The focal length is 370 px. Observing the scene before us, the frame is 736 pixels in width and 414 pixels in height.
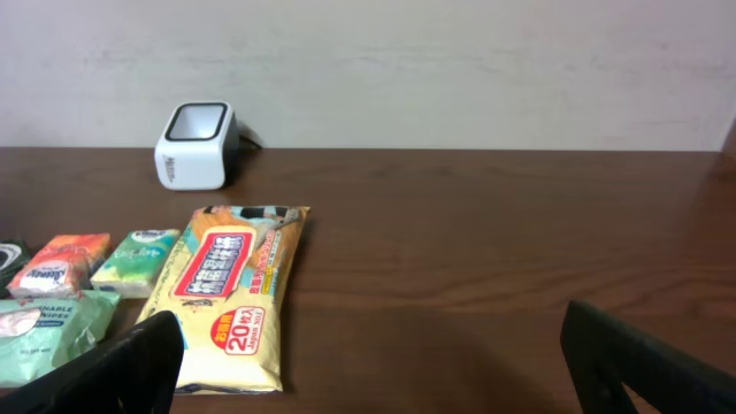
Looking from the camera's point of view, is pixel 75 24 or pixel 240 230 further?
pixel 75 24

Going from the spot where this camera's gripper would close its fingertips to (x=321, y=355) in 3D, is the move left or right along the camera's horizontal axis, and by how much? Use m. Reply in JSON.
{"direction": "left", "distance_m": 0.032}

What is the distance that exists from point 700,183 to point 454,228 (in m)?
0.37

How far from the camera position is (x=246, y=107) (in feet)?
1.93

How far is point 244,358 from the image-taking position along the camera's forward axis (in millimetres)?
239

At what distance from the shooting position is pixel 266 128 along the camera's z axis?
604 mm

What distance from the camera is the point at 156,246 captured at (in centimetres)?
34.5

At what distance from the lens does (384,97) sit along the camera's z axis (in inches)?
22.46

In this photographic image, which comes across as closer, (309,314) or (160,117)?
(309,314)

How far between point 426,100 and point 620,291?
0.36 m

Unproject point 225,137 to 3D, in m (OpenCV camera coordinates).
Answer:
(-0.183, -0.090, 0.493)

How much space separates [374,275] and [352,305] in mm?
42

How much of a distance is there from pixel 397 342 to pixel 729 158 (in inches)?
24.81

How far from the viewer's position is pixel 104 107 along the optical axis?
59.5 cm

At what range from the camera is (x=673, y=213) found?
1.441 feet

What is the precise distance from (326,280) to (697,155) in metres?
0.62

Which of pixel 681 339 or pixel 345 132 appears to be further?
pixel 345 132

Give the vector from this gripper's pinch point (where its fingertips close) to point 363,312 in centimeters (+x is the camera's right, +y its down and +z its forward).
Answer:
(0.0, 5.5, 22.0)

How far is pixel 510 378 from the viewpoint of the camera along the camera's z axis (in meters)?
0.26

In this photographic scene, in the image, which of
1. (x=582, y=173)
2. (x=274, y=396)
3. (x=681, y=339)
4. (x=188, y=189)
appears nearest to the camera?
(x=274, y=396)

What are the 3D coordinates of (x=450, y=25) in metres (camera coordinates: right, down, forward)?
(0.119, -0.250, 0.517)

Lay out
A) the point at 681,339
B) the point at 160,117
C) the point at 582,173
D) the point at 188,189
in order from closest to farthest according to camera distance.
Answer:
1. the point at 681,339
2. the point at 188,189
3. the point at 582,173
4. the point at 160,117

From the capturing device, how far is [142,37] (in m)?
0.54

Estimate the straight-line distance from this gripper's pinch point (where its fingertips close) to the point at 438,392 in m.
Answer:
0.19

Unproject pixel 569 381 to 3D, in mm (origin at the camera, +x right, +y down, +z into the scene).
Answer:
(143, 123, 258)

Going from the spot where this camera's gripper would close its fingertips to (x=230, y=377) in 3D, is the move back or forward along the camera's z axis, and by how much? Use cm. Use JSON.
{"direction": "forward", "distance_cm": 13.8}

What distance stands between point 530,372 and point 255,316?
200mm
